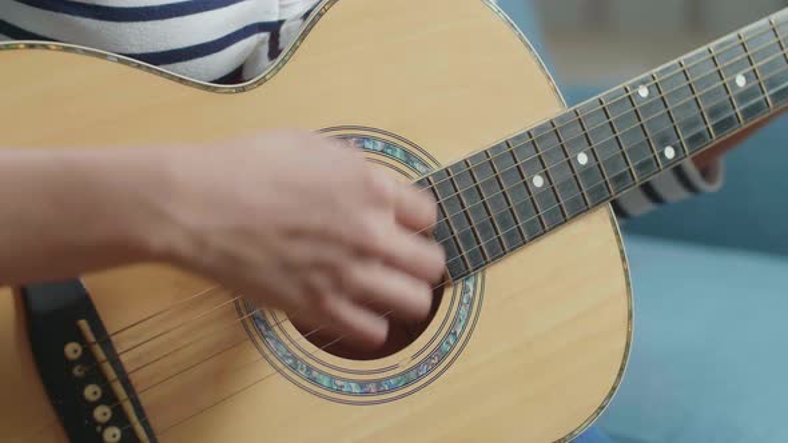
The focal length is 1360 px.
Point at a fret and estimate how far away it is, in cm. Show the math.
Pixel: (486, 206)
Edges: (478, 154), (493, 260)
Span in pixels = √((493 − 478)² + (260 − 154)²) = 107 px
Physical span ≈ 6.1 cm
Distance from the camera = focal length × physical span ÷ span in pixels = 1360 × 6.1 ÷ 107 = 77.5 cm
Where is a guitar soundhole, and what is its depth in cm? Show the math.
Pixel: (387, 348)
Edges: (311, 343), (434, 316)
Span in pixels = √((434 − 311)² + (343 − 316)²) = 126 px
Physical span ≈ 7.3 cm
Distance from the camera = focal length × physical span ÷ span in pixels = 1360 × 7.3 ÷ 126 = 78.8 cm
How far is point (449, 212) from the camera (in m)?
0.758
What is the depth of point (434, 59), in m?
0.782
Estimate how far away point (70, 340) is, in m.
0.681
